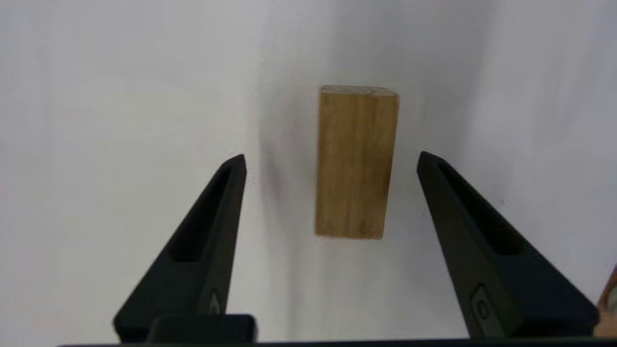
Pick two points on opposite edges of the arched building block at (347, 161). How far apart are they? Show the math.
True size ~ 2.8 cm
Edges: (317, 160), (391, 164)
Size in the image = sqrt((391 - 317)**2 + (164 - 160)**2) = 74 px
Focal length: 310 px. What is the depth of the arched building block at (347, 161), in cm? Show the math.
Distance from the camera = focal length * true size / size in the image = 310 * 2.8 / 74 = 11.7 cm
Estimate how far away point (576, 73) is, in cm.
12.5
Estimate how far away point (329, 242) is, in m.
0.163
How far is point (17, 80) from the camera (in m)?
0.142
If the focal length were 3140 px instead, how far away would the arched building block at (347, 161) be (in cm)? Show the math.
Distance from the camera = focal length * true size / size in the image = 3140 * 2.8 / 74 = 118.8 cm
